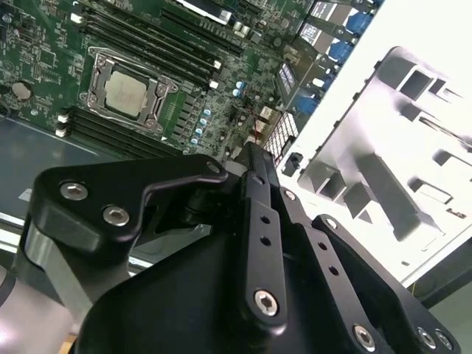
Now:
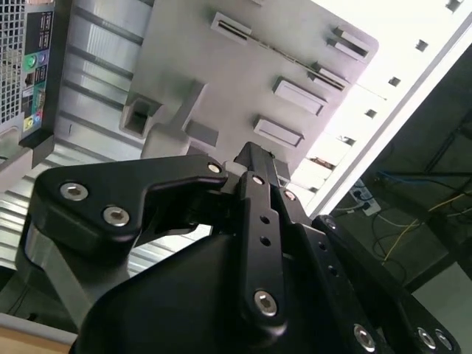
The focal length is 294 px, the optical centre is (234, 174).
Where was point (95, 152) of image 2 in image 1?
hidden
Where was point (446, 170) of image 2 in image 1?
out of view
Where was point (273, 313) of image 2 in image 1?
on the gripper
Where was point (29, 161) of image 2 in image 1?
hidden
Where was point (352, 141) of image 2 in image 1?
out of view
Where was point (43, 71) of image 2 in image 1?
hidden
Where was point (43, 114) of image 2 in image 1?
hidden
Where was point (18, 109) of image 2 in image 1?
hidden
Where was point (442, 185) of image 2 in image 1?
out of view
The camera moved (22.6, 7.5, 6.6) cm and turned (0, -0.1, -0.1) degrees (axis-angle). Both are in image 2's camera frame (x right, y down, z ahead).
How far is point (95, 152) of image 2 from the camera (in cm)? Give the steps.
Match in image 1: hidden, so can't triangulate
Depth by eye ≈ 37.4 cm
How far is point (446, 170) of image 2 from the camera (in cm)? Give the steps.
Match in image 1: out of view, so can't triangulate
Depth by eye ≈ 124.3 cm
